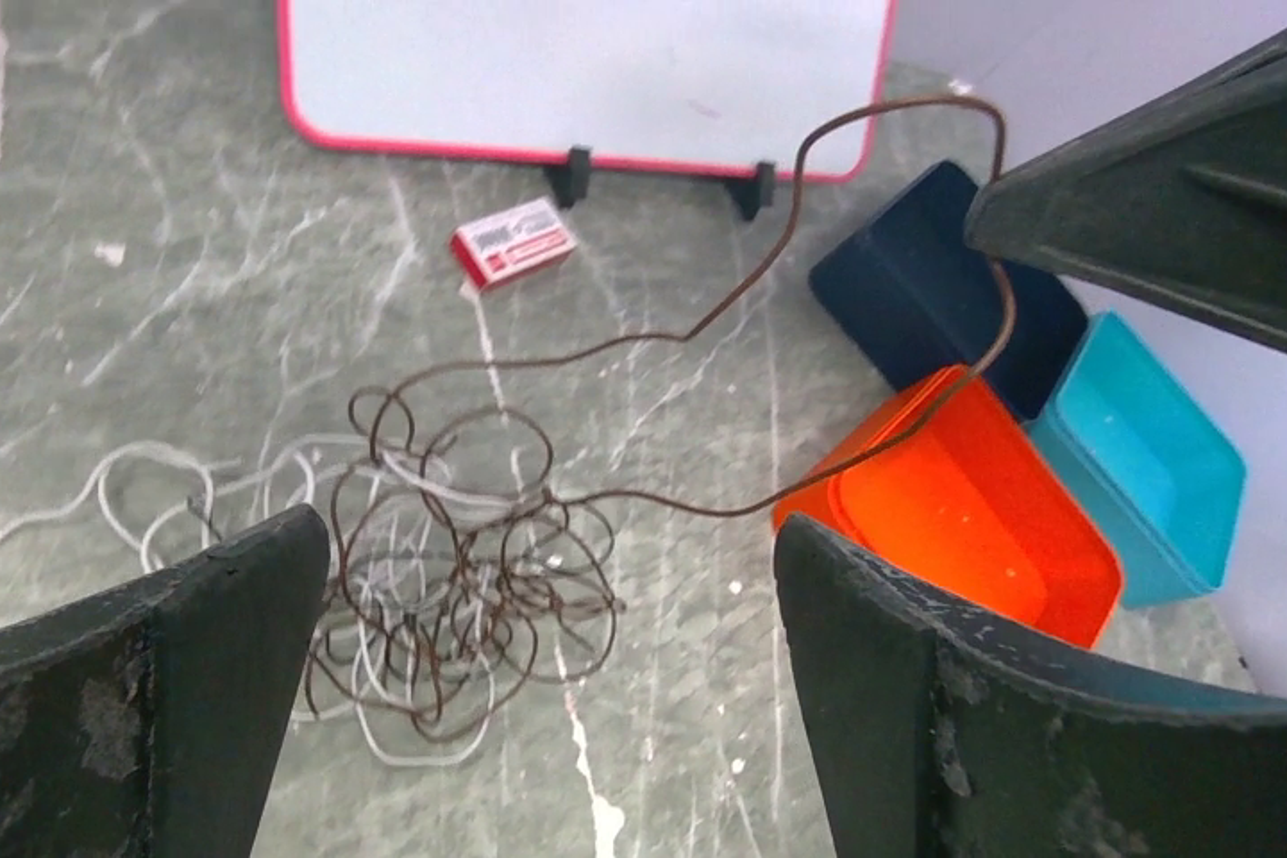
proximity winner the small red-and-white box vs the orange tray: small red-and-white box
